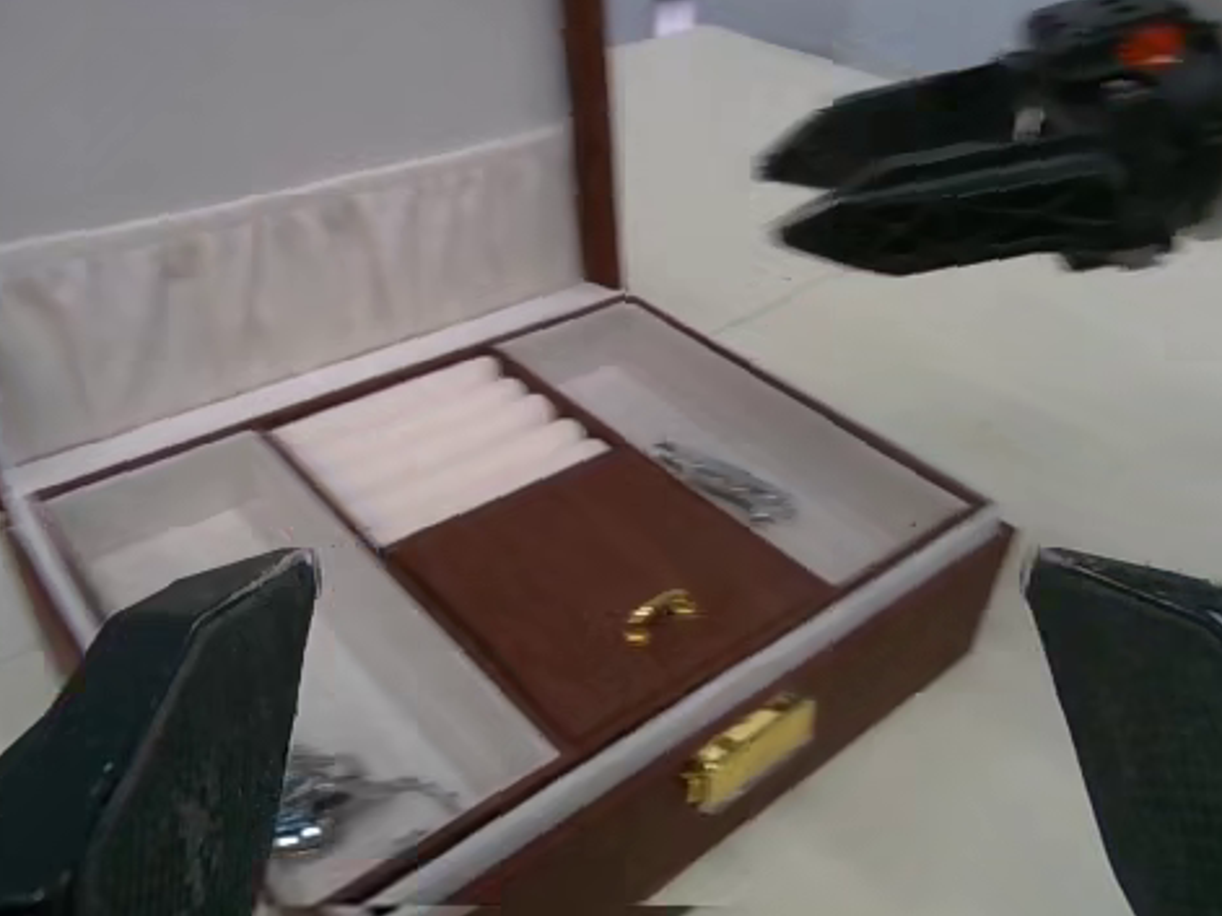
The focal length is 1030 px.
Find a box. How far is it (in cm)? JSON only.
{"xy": [229, 149], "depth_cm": 29.9}
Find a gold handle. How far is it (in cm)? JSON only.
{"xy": [673, 603], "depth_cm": 24.1}
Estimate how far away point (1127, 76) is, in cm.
23.3
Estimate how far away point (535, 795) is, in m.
0.203
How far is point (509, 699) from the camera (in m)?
0.220
